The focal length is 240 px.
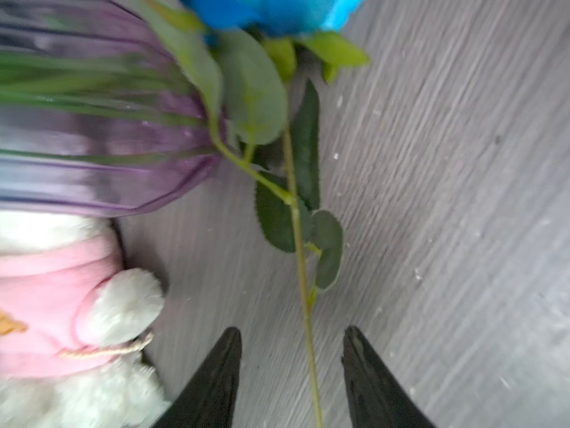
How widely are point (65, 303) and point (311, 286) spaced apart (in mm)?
187

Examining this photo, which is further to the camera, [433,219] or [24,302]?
[24,302]

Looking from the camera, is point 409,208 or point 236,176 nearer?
point 409,208

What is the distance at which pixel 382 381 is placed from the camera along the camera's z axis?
71 mm

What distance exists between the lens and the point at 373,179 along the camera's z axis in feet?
0.331

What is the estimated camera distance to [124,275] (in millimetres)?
187

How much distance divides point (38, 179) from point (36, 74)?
33 mm

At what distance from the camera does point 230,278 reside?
6.30 inches

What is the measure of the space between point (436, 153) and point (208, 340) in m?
0.188

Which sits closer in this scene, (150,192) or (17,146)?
(17,146)

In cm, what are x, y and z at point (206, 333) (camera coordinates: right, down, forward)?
(-6.0, 8.5, 18.6)

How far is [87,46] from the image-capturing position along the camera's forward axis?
8.5 cm

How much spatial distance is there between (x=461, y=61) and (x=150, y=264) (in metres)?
0.236

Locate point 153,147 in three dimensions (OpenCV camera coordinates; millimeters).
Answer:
(-57, -27, 104)

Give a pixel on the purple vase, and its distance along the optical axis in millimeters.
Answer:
(86, 158), 91 millimeters

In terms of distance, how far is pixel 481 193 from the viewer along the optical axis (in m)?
0.084

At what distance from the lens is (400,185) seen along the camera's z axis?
96 mm

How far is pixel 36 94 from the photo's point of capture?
78 mm
